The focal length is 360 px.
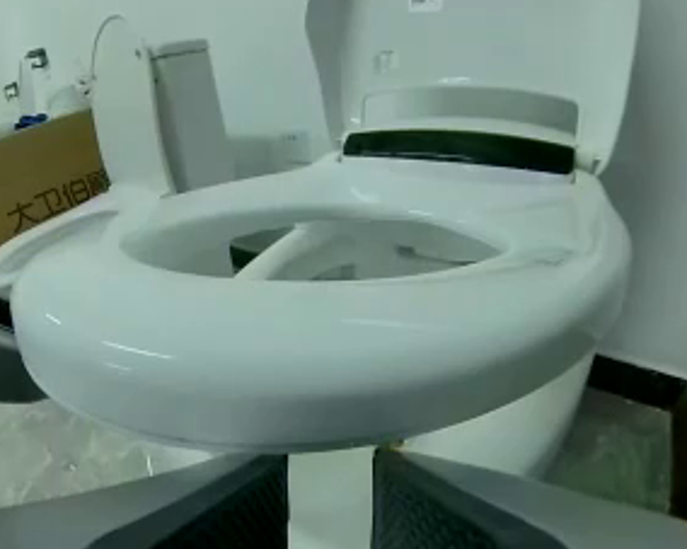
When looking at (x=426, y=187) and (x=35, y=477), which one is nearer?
(x=426, y=187)

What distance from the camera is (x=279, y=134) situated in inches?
34.31

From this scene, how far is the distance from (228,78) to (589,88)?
0.85m

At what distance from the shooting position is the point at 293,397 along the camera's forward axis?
0.10 meters

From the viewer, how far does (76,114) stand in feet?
2.87

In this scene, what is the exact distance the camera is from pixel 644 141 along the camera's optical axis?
0.45 meters

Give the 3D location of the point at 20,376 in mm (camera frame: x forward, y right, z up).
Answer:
(111, -126, -41)

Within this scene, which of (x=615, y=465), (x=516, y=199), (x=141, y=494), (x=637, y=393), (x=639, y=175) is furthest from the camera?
(x=637, y=393)

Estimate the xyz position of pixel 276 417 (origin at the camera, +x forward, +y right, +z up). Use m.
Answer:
(0.095, -0.018, -0.039)

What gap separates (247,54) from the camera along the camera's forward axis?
804mm

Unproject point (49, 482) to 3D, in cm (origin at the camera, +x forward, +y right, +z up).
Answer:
(55.6, -59.3, -42.9)

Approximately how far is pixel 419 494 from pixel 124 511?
0.216 feet

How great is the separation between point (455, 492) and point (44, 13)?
2659mm

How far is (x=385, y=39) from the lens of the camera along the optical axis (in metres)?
0.48

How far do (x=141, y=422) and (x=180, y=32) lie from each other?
3.863 ft

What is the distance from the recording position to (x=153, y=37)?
971 mm

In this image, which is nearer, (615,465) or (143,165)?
(615,465)

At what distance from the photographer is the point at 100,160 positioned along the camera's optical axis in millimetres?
975

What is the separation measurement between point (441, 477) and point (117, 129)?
945 mm

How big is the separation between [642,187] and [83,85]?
68.62 inches

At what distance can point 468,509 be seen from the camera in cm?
6.7

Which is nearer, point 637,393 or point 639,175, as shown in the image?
point 639,175

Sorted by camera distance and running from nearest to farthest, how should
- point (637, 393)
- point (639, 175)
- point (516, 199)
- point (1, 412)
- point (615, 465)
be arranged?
point (516, 199) < point (639, 175) < point (615, 465) < point (637, 393) < point (1, 412)
